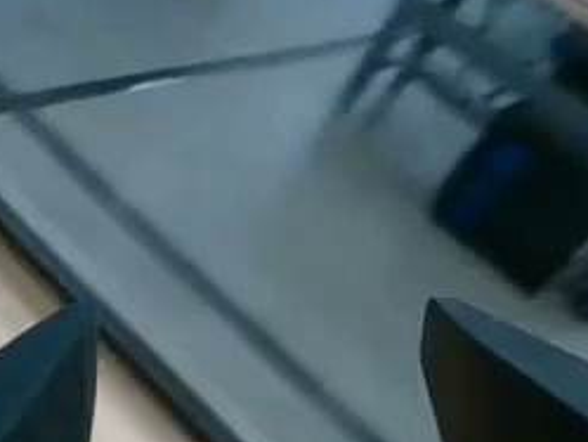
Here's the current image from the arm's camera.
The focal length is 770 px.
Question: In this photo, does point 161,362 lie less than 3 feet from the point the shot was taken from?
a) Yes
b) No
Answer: a)

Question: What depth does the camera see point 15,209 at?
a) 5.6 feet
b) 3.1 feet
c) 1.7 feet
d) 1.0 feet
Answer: c)

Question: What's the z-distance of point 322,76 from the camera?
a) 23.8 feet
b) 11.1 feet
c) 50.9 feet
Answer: b)

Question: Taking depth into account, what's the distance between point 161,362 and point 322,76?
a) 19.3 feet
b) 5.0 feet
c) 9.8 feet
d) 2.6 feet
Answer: c)

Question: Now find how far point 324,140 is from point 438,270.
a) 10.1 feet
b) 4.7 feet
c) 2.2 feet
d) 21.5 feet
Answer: c)

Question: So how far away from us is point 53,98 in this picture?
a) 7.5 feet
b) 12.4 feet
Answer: a)

